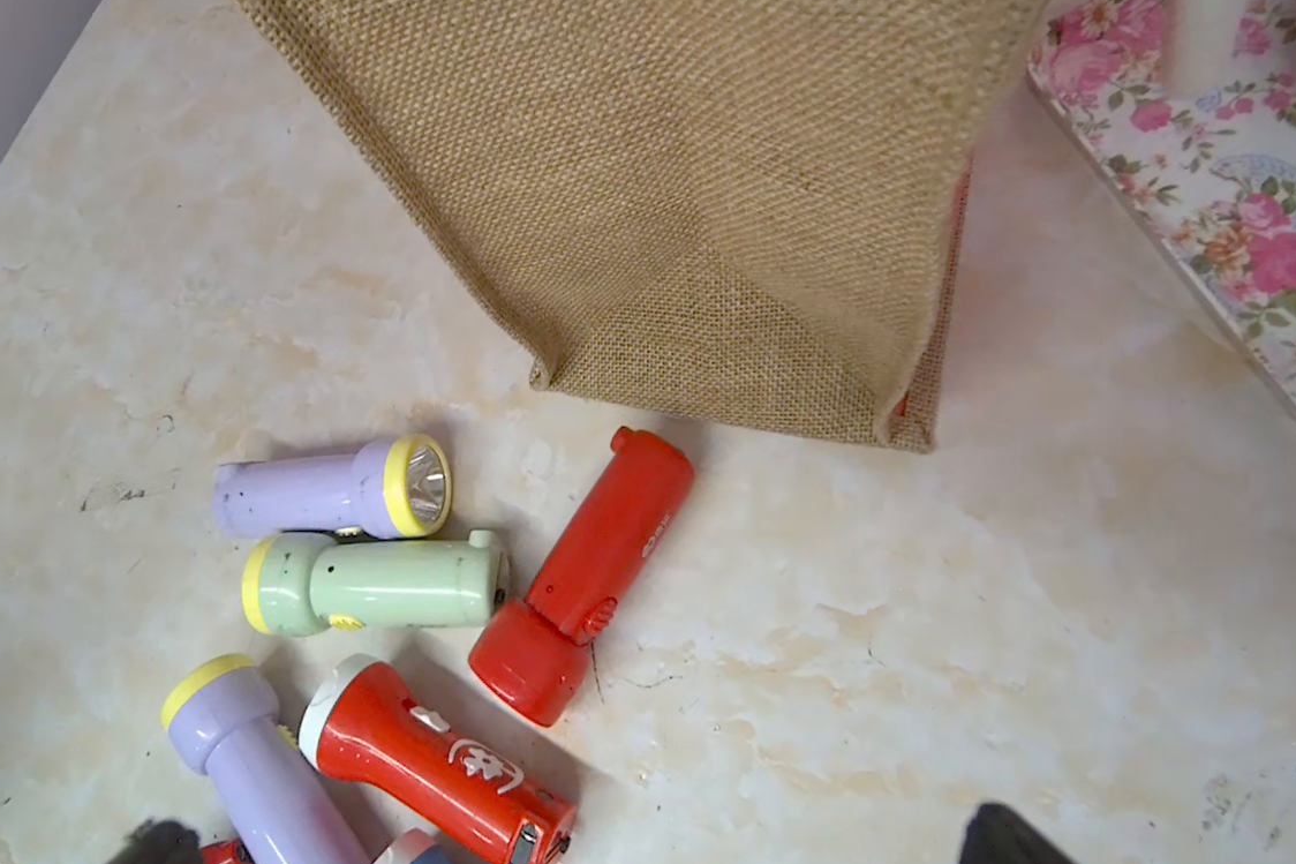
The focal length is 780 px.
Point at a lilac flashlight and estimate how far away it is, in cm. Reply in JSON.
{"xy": [382, 491], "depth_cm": 35.7}
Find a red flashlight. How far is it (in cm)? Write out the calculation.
Location: (528, 660)
Edge pixels: (503, 700), (673, 446)
Span in the image = √((673 − 503)² + (700 − 446)²) = 306 px
True span ≈ 12.1 cm
Distance = focal length × true span / span in the image = 780 × 12.1 / 306 = 30.8 cm
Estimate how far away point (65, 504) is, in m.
0.47
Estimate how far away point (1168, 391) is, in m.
0.31
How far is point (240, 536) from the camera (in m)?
0.40
